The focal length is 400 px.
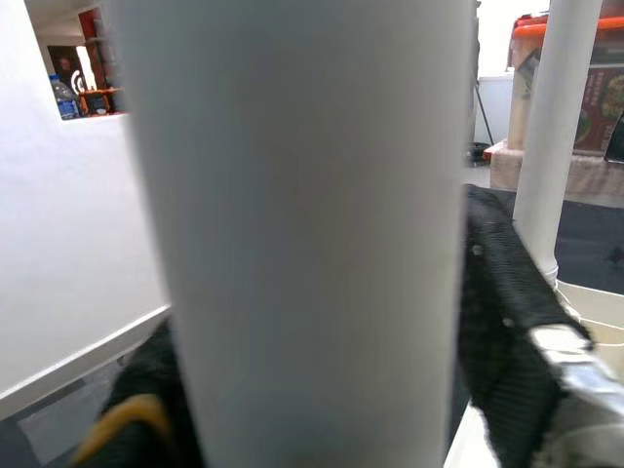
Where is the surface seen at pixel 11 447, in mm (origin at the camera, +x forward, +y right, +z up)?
(265, -204, -150)

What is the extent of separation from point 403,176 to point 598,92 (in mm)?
1029

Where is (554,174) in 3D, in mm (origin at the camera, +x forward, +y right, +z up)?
(322, 200, 43)

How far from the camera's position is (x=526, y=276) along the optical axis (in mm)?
62

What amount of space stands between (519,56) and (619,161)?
0.330 metres

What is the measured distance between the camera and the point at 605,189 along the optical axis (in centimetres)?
83.2

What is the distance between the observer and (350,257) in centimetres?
5.5

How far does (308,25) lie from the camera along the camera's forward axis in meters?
0.046

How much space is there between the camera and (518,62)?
0.938m

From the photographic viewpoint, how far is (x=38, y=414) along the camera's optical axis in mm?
290

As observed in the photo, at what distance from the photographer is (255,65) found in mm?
47

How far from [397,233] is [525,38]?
42.18 inches

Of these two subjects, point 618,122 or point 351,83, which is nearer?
point 351,83

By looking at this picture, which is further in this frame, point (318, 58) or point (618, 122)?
point (618, 122)

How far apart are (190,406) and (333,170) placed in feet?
0.143

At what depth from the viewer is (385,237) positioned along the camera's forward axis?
0.057 m
